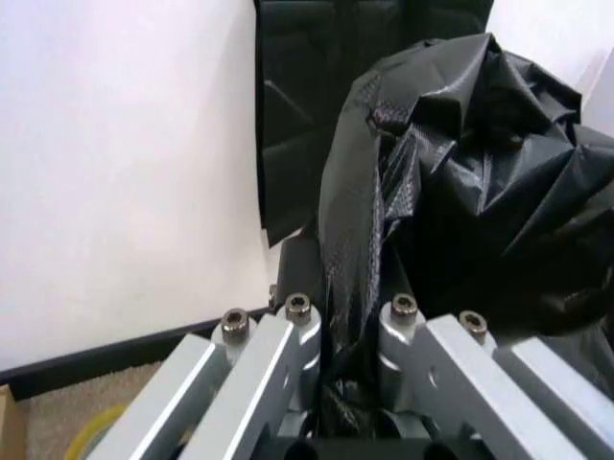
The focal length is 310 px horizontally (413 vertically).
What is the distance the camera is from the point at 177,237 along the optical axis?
0.46m

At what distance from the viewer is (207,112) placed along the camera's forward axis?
1.276 ft

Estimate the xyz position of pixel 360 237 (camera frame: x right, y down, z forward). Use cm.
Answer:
(1.8, 0.1, 10.3)

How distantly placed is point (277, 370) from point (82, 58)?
1.229 ft

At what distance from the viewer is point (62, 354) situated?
19.19 inches

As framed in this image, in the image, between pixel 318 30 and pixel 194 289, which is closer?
pixel 318 30

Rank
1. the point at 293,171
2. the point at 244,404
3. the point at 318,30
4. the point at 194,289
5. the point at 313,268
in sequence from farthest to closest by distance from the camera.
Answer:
the point at 194,289 > the point at 293,171 > the point at 318,30 > the point at 313,268 > the point at 244,404

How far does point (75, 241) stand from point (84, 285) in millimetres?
59

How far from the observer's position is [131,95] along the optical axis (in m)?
0.35

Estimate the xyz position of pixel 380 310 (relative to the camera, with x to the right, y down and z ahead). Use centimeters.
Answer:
(2.3, 1.8, 9.4)

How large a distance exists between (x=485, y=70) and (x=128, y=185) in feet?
1.33

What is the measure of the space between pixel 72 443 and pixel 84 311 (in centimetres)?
13.5

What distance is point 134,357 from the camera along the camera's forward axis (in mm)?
531

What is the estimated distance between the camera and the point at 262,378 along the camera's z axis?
0.07 metres

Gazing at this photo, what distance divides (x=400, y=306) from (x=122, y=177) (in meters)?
0.40

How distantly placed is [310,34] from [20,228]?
0.40 metres

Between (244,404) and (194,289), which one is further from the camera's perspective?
(194,289)

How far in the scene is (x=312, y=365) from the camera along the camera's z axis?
0.09 metres

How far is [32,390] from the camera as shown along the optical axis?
488mm

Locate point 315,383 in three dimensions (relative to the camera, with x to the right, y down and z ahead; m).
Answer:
(0.003, 0.036, 0.097)

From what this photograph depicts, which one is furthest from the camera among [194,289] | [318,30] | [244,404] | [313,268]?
[194,289]

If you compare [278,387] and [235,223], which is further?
[235,223]

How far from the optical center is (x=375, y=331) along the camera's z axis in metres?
0.10
